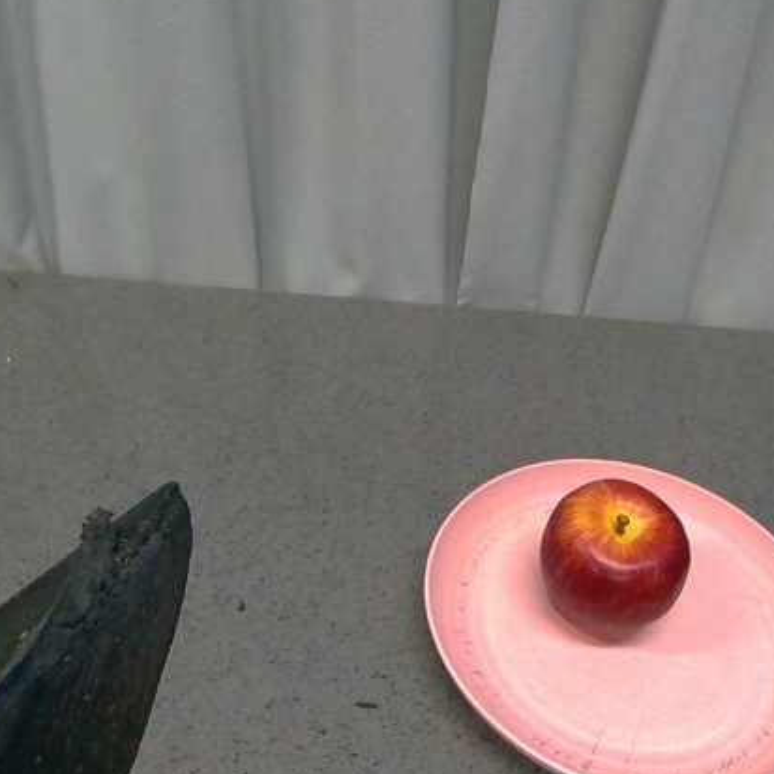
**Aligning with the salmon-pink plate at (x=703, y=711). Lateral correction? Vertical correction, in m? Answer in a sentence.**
Shift it 0.132m to the right and 0.272m down.

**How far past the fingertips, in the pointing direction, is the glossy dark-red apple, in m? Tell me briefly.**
Around 0.211m to go.

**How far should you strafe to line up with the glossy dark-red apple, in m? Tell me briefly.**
0.086m to the right, approximately.

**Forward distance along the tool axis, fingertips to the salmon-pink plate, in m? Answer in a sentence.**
It's 0.164m.

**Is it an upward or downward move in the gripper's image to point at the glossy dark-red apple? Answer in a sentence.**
The gripper should go down.

